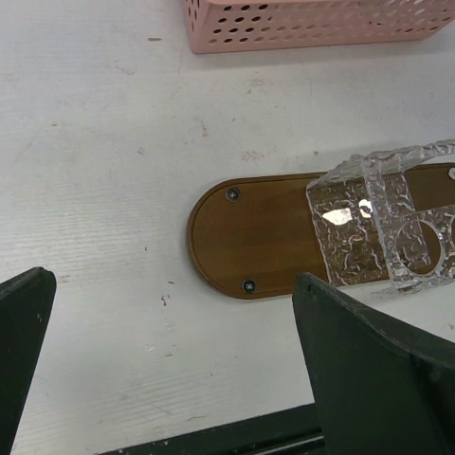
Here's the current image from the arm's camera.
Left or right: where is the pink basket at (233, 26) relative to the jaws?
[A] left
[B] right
B
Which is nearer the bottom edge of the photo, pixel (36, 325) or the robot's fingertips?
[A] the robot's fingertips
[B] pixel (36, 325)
B
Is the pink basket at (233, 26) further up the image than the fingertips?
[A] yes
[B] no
A
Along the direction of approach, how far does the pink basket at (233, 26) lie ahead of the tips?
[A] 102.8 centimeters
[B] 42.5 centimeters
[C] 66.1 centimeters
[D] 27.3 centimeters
D
